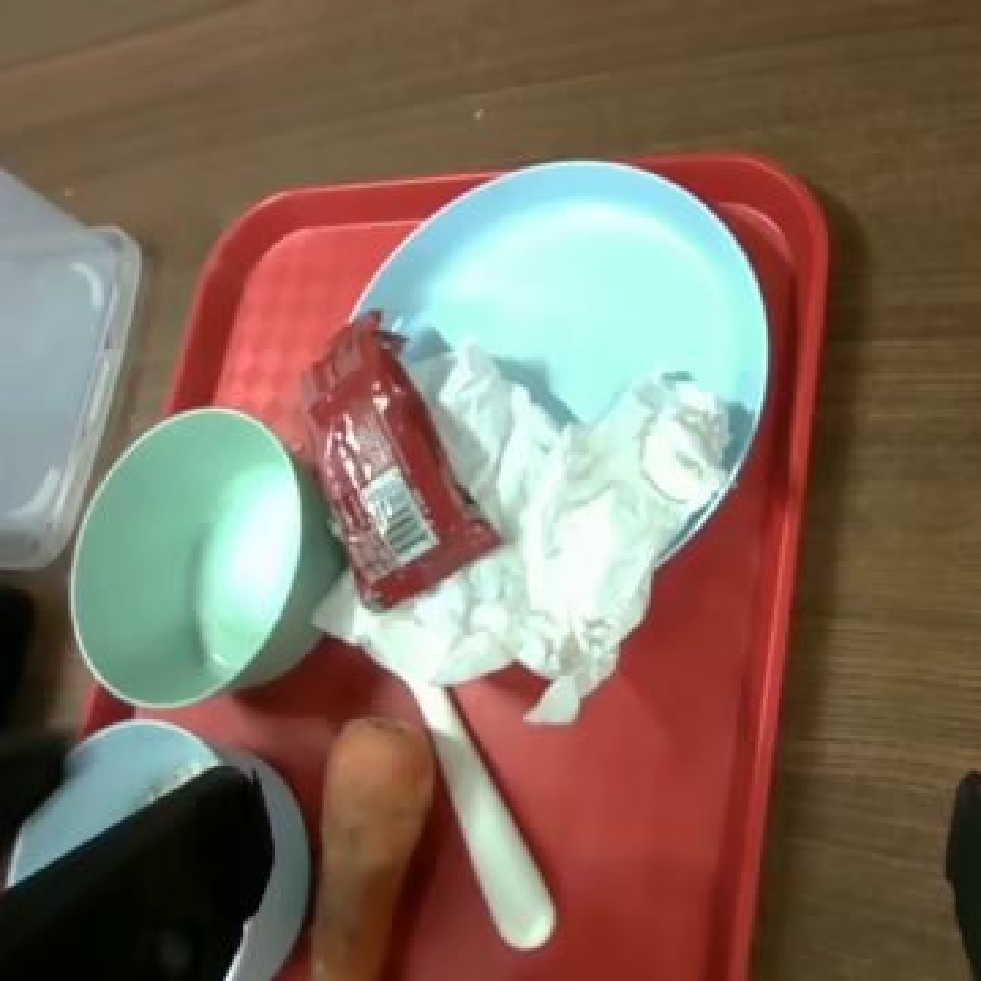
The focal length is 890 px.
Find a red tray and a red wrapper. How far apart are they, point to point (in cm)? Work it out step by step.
Red tray: pixel (630, 786), depth ≈ 30.4 cm
Red wrapper: pixel (412, 530), depth ≈ 31.7 cm
Offset across the image ≈ 11.7 cm
Depth offset = 31.7 − 30.4 = 1.3 cm
Total distance = √(offset across the image² + depth offset²) = √(11.7² + 1.3²) = 11.8 cm
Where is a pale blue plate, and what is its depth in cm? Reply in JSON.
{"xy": [576, 268], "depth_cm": 36.2}
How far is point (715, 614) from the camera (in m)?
0.309
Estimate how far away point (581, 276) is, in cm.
36.0
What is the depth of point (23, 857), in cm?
33.5
